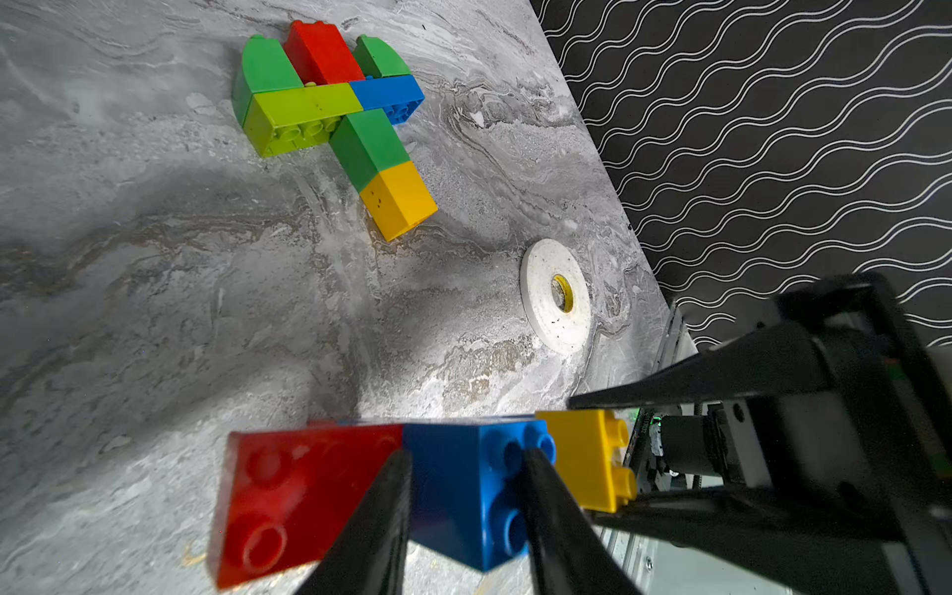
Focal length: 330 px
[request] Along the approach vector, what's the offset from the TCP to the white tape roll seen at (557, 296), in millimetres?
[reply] 267
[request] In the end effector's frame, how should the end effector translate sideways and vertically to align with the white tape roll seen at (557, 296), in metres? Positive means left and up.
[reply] (-0.100, -0.096)
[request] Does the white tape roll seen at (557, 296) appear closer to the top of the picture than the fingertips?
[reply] yes
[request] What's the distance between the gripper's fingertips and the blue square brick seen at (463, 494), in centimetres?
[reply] 1.1
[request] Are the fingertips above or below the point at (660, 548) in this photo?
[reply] above
